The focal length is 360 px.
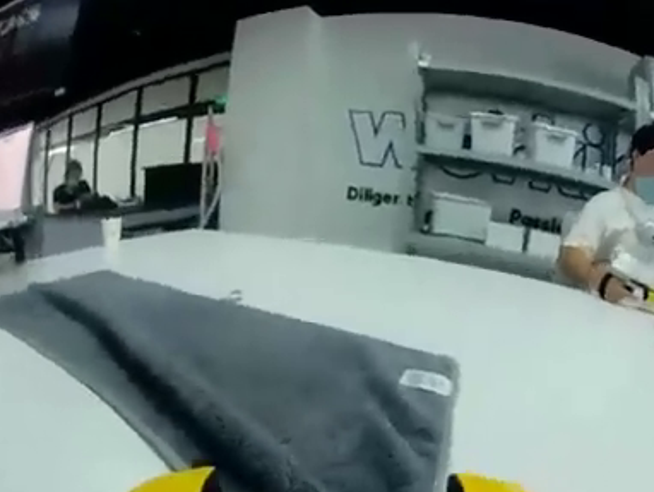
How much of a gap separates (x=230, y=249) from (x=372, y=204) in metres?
1.980

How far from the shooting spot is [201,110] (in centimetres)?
394.7

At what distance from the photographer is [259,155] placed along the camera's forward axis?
3063 mm

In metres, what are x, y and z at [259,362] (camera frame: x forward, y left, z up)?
(0.354, 0.070, -0.119)

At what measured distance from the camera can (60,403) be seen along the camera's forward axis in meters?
0.241

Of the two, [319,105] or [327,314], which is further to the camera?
[319,105]

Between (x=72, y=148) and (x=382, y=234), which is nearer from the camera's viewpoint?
(x=382, y=234)

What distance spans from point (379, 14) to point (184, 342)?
3150 millimetres

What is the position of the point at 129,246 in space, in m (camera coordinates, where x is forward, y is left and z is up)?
(1.059, 0.640, 0.022)

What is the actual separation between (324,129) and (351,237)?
3.073 feet

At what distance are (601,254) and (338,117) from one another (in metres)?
2.317

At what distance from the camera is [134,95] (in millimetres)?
4299

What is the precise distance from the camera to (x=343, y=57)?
2.787m

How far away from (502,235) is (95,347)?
90.20 inches

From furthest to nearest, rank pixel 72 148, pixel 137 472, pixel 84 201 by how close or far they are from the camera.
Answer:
pixel 72 148 > pixel 84 201 > pixel 137 472

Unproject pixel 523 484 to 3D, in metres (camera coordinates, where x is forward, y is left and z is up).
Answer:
(0.196, -0.149, -0.168)

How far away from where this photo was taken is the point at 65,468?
16.9 cm

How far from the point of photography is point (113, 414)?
0.244 m

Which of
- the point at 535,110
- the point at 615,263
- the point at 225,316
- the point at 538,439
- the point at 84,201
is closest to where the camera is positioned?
the point at 538,439

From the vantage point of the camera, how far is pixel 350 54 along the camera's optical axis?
109.00 inches

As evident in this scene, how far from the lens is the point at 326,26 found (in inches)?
109.66

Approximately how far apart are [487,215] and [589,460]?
2230 mm

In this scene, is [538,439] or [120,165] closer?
[538,439]
